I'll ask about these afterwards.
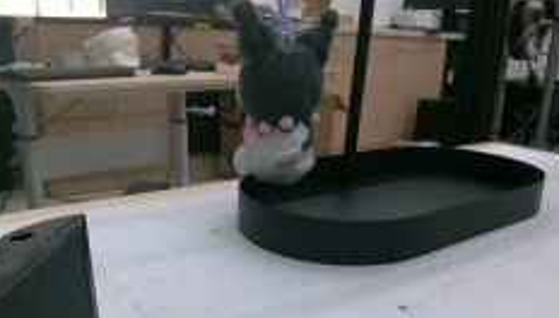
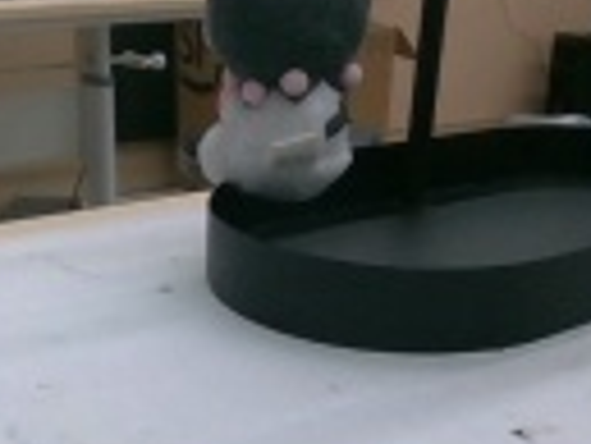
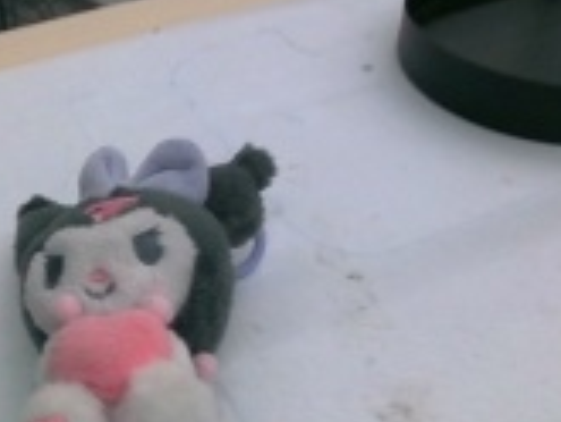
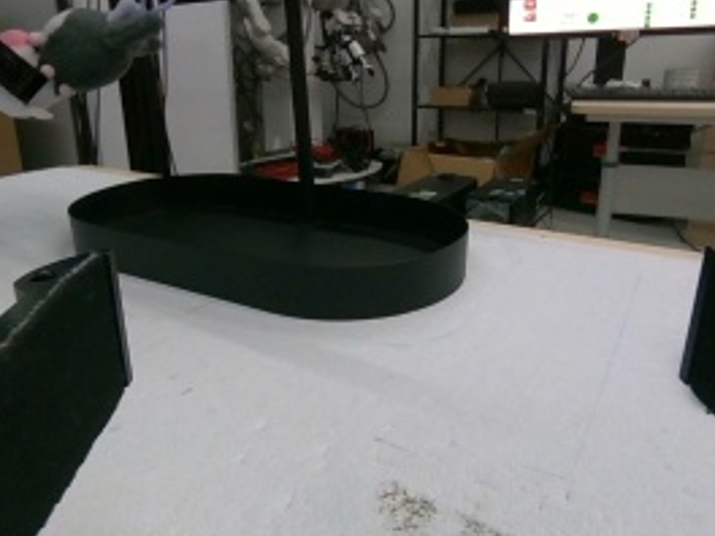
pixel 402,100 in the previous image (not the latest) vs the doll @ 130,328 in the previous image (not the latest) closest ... The doll @ 130,328 in the previous image (not the latest)
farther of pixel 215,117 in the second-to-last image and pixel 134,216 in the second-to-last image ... Pixel 215,117 in the second-to-last image
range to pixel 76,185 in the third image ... 30.9 cm
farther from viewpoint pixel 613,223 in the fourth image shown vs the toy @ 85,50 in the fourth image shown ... Pixel 613,223 in the fourth image shown
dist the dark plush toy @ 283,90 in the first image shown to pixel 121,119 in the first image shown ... 193.6 cm
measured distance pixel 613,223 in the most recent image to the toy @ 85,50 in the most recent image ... 258.4 cm
